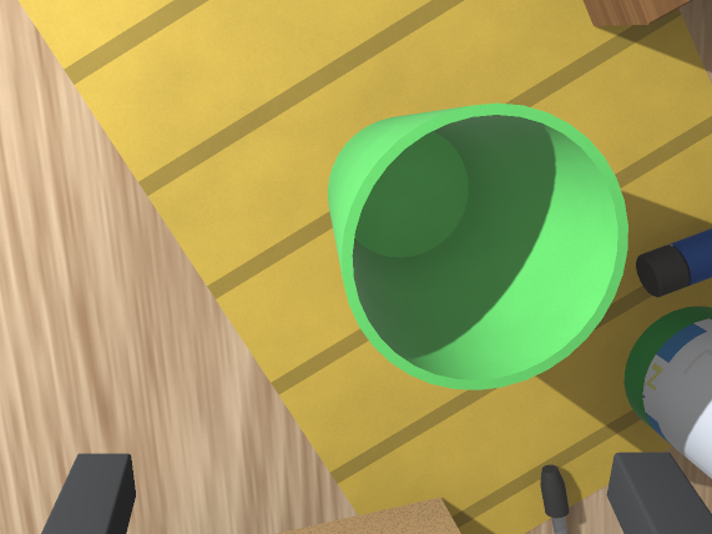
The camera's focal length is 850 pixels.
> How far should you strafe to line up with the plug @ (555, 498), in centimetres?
That's 9 centimetres to the right.
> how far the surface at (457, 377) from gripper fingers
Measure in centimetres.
Roughly 10 centimetres.
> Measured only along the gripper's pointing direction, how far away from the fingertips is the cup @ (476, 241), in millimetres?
161 millimetres in the pointing direction.
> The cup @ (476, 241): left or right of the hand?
Looks like right.
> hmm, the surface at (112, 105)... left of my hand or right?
Pretty sure it's left.
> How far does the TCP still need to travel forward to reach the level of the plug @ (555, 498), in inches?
Approximately 6 inches.
